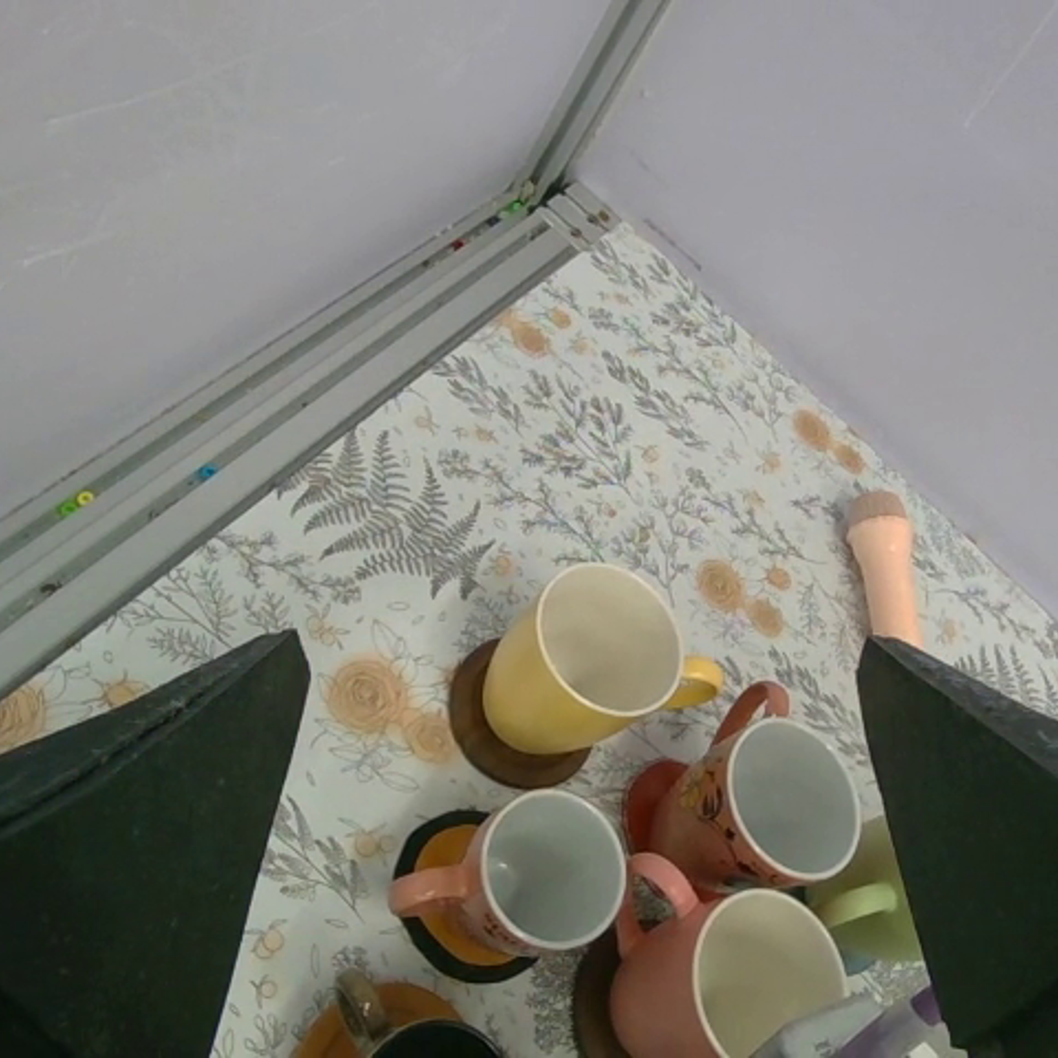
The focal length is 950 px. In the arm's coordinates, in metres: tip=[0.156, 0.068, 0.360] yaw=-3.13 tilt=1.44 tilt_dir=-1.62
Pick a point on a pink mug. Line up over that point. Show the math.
Pink mug: at (785, 787)
Going straight down, the gripper lands at: (228, 955)
Offset right in the picture ≈ 0.265 m
Offset up in the picture ≈ 0.095 m
Picture right, in the arm's axes = (cos(yaw), sin(yaw)) = (cos(-3.13), sin(-3.13)) = (-1.000, -0.012)
Picture up, in the arm's axes = (-sin(yaw), cos(yaw)) = (0.012, -1.000)
Move = offset right × picture right + offset up × picture up = 0.265 × (-1.000, -0.012) + 0.095 × (0.012, -1.000) = (-0.264, -0.098) m
Target = tip + move = (0.156, 0.068) + (-0.264, -0.098) = (-0.108, -0.030) m
Distance to move = √((-0.264)² + (-0.098)²) = 0.282 m
Lined up before moving (within 0.02 m)? 0.282 ≥ 0.02, so no
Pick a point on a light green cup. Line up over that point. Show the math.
Light green cup: at (858, 902)
Going straight down, the gripper lands at: (228, 955)
Offset right in the picture ≈ 0.288 m
Offset up in the picture ≈ 0.033 m
Picture right, in the arm's axes = (cos(yaw), sin(yaw)) = (cos(-3.13), sin(-3.13)) = (-1.000, -0.012)
Picture up, in the arm's axes = (-sin(yaw), cos(yaw)) = (0.012, -1.000)
Move = offset right × picture right + offset up × picture up = 0.288 × (-1.000, -0.012) + 0.033 × (0.012, -1.000) = (-0.288, -0.036) m
Target = tip + move = (0.156, 0.068) + (-0.288, -0.036) = (-0.132, 0.032) m
Distance to move = √((-0.288)² + (-0.036)²) = 0.290 m
Lined up before moving (within 0.02 m)? 0.290 ≥ 0.02, so no
